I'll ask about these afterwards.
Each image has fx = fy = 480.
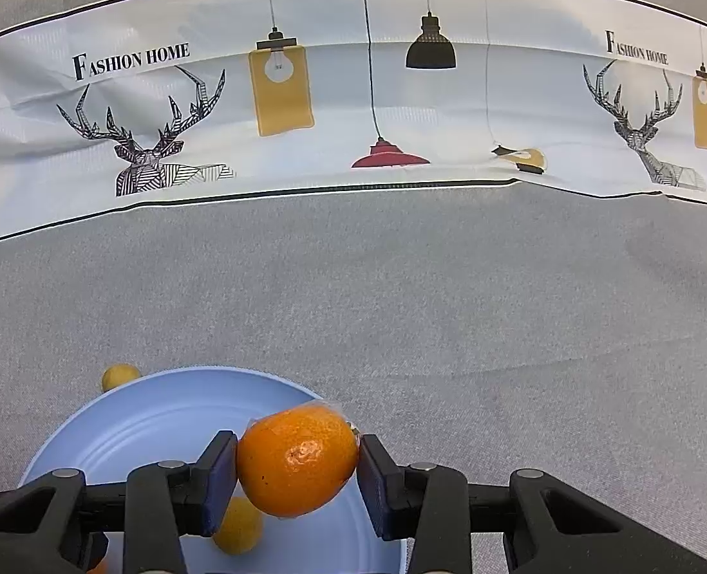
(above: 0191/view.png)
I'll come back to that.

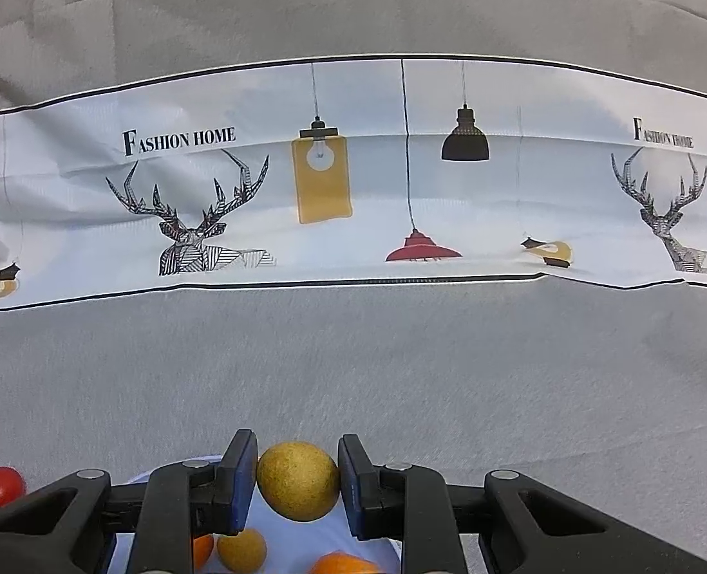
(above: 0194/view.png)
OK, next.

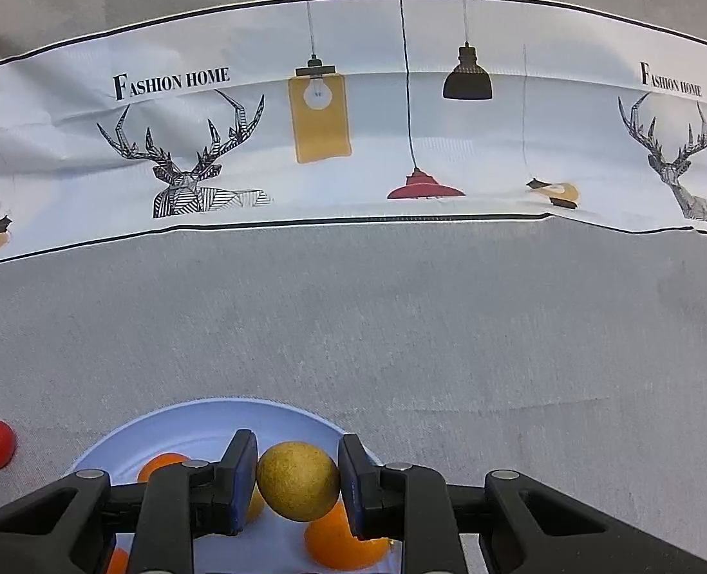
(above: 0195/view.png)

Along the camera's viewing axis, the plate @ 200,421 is 260 mm out.
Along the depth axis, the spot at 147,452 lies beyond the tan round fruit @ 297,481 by 127 mm.
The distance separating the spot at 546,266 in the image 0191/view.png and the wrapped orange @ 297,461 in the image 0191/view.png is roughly 313 mm.
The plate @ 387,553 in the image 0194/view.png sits 222 mm from the camera.
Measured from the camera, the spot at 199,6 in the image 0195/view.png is 436 mm away.
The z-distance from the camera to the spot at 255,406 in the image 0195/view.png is 262 mm.
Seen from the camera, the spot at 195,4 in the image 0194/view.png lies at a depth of 451 mm.
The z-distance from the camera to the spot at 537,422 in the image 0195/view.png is 280 mm.
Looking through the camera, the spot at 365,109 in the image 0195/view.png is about 514 mm away.
